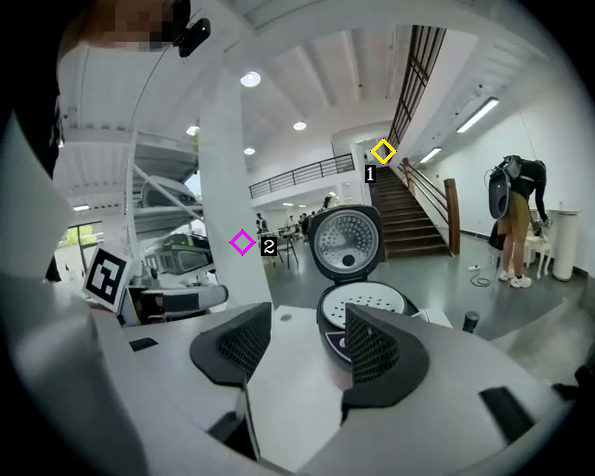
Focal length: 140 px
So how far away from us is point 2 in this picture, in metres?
0.84
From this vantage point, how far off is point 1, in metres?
4.84
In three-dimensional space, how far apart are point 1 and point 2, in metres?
6.54
